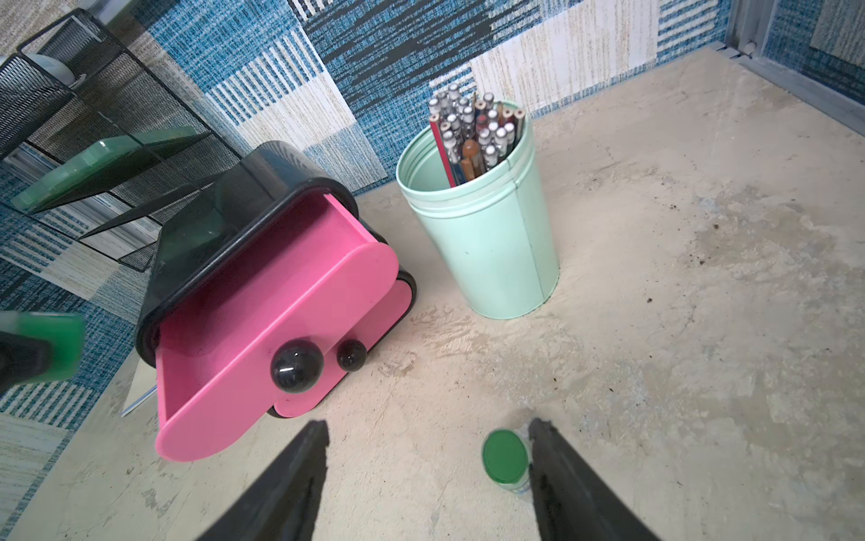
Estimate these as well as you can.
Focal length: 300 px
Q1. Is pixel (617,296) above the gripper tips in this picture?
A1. Yes.

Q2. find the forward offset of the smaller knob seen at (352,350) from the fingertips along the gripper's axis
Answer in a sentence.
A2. Along the tool axis, the smaller knob seen at (352,350) sits beyond the tool tip by 18.1 centimetres.

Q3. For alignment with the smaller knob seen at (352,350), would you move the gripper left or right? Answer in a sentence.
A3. Measured against the claw, the smaller knob seen at (352,350) lies left.

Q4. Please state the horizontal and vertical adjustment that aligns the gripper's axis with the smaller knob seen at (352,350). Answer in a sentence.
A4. In gripper coordinates, pointing the fingers straight at the smaller knob seen at (352,350) calls for a shift of 7.9 centimetres left and 12.2 centimetres down.

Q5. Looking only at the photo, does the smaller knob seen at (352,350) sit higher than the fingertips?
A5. Yes.

